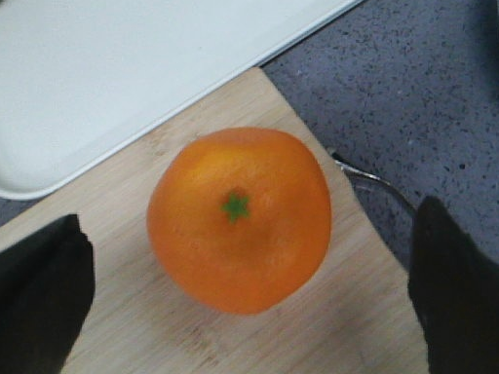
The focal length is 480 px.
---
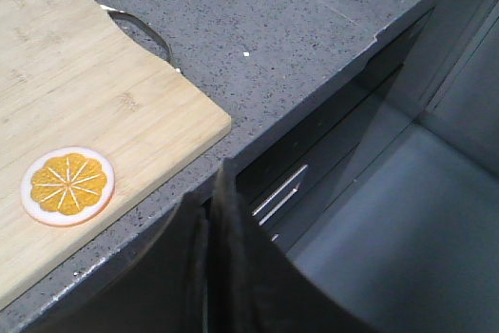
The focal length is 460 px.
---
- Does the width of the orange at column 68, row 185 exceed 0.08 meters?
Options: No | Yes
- No
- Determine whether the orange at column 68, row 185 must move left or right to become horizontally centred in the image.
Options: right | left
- right
